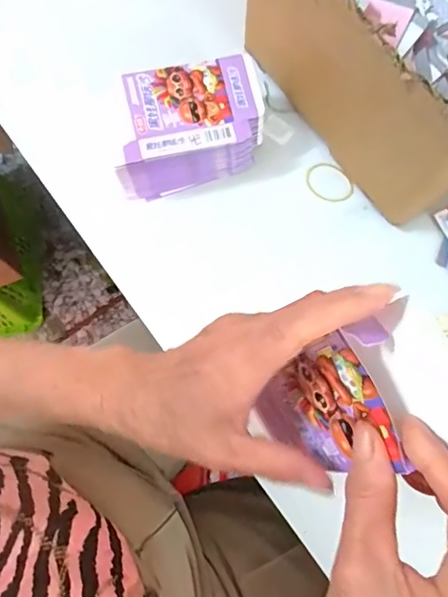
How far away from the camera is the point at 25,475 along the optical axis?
32.2cm

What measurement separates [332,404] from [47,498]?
0.20m

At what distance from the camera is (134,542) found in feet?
1.24

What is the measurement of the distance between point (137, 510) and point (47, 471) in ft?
0.31

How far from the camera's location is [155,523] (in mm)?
408

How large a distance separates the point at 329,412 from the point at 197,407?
0.06 metres

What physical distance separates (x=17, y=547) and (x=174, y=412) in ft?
0.38

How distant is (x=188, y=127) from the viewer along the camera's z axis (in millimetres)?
447

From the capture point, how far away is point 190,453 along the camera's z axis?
25.2 centimetres

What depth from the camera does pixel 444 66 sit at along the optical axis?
434 mm

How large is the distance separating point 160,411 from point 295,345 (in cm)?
8.9

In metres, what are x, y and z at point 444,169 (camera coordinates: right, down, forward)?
(0.173, -0.102, 0.390)

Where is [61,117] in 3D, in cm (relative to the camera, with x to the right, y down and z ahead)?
(-25.8, -28.7, 78.6)

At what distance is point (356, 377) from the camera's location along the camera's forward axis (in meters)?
0.21

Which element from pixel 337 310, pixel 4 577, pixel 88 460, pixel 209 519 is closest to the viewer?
pixel 337 310

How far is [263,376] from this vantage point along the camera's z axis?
0.22 metres

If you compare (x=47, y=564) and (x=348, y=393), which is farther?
(x=47, y=564)

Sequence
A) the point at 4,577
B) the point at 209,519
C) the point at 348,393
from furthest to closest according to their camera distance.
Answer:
the point at 209,519 → the point at 4,577 → the point at 348,393

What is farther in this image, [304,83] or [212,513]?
[212,513]

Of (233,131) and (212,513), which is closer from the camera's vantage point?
(233,131)

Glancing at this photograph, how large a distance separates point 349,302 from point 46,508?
0.757 ft

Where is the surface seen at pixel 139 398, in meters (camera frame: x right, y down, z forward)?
(-0.045, 0.054, 0.263)

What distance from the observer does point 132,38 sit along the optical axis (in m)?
0.67
